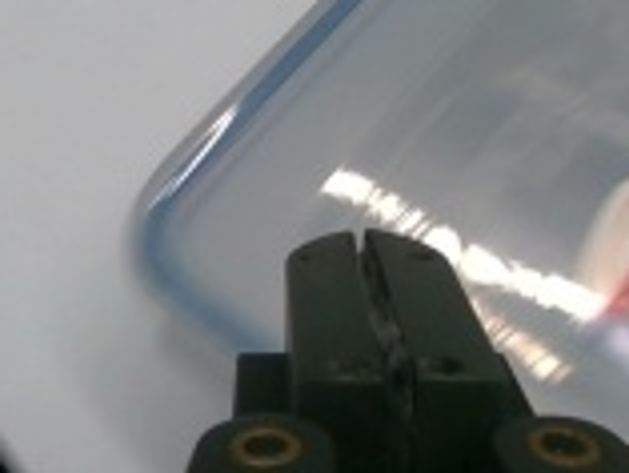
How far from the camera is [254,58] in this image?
0.26 metres

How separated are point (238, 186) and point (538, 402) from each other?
0.313 feet

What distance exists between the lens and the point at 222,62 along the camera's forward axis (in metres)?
0.26

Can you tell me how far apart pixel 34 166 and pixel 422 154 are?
0.11 meters

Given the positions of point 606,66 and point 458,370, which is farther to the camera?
point 606,66

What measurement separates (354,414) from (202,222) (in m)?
0.16

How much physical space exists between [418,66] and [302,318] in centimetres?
16.9

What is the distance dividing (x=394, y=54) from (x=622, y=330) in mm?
99

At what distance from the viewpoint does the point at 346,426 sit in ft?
0.26

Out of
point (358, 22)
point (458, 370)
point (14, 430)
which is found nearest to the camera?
point (458, 370)

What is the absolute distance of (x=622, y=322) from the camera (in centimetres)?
20.5

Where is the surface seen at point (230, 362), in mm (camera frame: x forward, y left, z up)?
(212, 21, -31)

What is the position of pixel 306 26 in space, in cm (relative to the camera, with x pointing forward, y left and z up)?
(25.8, 0.3, 6.2)

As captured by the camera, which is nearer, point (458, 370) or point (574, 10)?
point (458, 370)

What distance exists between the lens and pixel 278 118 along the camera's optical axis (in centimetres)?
24.4

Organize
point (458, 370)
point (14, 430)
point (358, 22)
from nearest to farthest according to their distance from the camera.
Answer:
point (458, 370) → point (14, 430) → point (358, 22)

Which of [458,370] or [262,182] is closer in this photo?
[458,370]

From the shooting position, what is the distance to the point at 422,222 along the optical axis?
0.736 feet

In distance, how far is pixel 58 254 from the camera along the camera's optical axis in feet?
0.76

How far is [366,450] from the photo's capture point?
0.257ft

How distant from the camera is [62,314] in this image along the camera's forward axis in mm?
224

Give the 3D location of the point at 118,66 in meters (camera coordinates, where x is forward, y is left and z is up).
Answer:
(0.260, 0.059, 0.051)

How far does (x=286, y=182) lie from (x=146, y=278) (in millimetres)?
45
